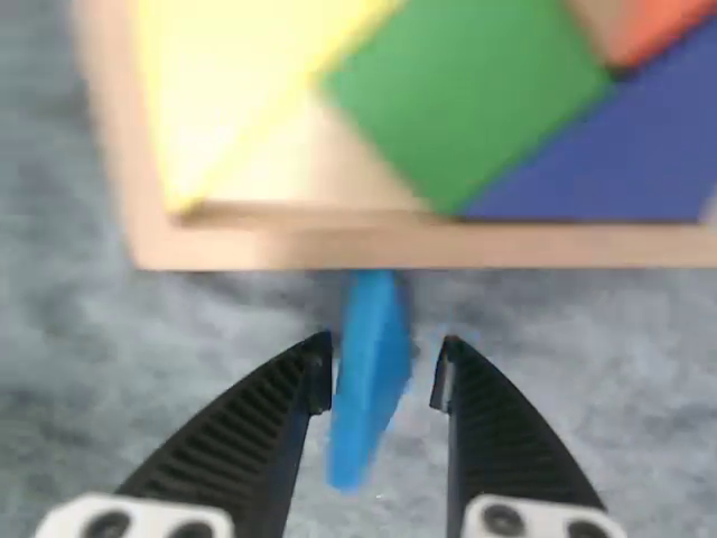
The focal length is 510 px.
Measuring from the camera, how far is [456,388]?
0.11m

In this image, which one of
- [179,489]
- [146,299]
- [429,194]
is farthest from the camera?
[146,299]

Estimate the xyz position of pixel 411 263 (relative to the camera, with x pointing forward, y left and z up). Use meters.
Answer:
(0.108, -0.012, 0.000)

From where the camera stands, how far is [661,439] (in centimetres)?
15.2

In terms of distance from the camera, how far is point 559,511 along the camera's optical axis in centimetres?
7.5

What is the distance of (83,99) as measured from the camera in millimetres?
98

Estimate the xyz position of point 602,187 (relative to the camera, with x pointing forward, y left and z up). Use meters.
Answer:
(0.099, -0.048, 0.015)

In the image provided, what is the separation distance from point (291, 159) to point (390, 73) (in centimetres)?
2.6

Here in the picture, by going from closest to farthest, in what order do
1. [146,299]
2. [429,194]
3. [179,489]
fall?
[179,489] < [429,194] < [146,299]

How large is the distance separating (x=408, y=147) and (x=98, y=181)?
0.07m

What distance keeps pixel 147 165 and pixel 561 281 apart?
0.311 feet

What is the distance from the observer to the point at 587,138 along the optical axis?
3.72 inches

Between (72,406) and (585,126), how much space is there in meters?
0.15

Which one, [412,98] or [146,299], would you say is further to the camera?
[146,299]

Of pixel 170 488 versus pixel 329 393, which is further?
pixel 329 393

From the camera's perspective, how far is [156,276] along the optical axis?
120mm

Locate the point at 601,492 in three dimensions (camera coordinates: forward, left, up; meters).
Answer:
(0.165, -0.080, -0.074)

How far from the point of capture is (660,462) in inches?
6.19

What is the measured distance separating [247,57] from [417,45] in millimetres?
29

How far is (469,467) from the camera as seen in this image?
0.09 metres

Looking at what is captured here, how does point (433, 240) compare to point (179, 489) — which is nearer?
point (179, 489)

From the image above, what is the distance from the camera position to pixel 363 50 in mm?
86
